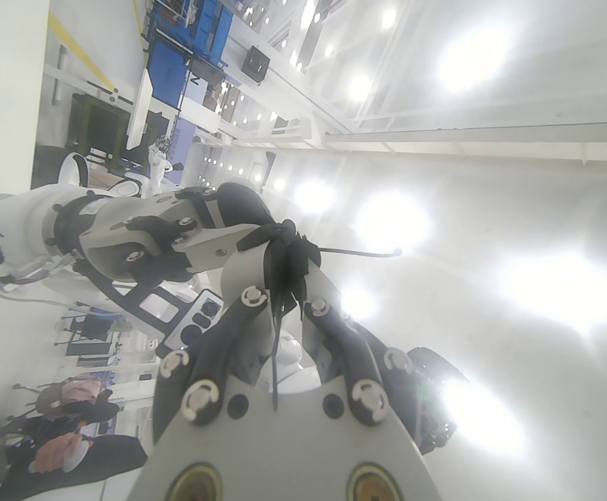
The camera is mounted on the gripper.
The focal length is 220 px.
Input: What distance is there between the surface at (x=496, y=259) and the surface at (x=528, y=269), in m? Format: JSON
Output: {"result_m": 0.32}
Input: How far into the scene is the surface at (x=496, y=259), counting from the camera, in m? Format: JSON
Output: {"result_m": 3.19}
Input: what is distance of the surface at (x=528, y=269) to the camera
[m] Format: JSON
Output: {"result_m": 2.97}
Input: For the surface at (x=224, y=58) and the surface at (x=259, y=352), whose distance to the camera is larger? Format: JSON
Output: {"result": "surface at (x=224, y=58)"}
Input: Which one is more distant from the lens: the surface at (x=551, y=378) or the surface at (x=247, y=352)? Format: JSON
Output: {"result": "surface at (x=551, y=378)"}
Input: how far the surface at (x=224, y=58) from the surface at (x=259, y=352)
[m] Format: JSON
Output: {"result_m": 6.29}
